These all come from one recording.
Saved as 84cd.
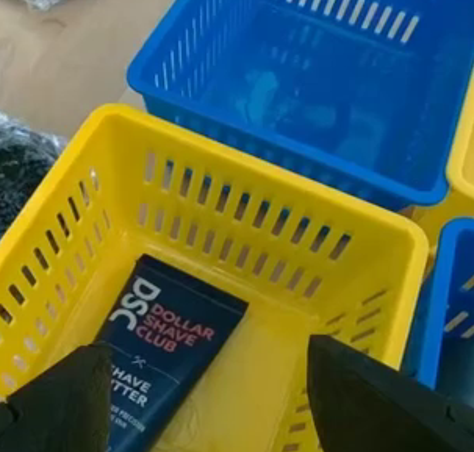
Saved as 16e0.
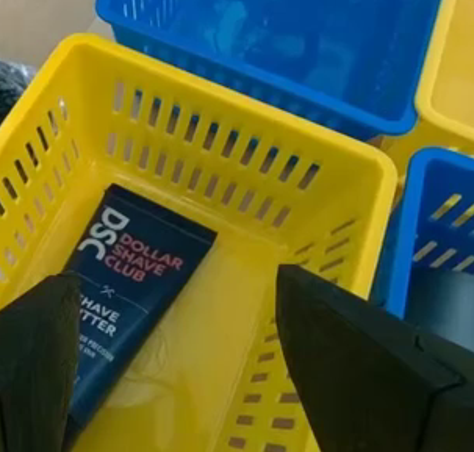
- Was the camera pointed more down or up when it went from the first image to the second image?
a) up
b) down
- b) down
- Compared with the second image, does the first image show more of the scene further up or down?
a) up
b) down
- a) up
